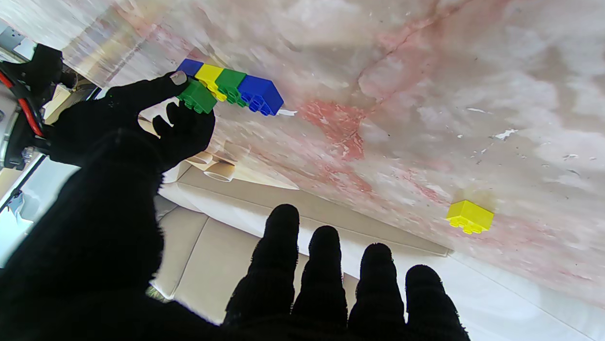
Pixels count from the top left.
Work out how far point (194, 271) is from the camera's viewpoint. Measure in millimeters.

roughly 668 millimeters

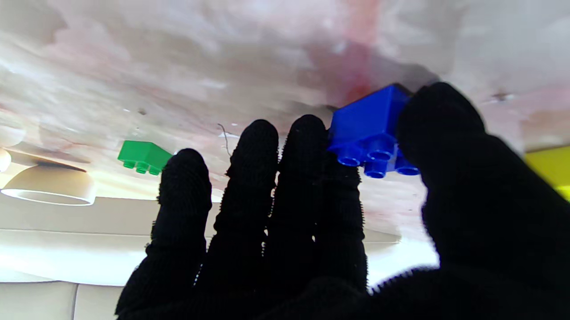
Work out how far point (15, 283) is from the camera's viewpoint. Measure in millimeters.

roughly 335 millimeters

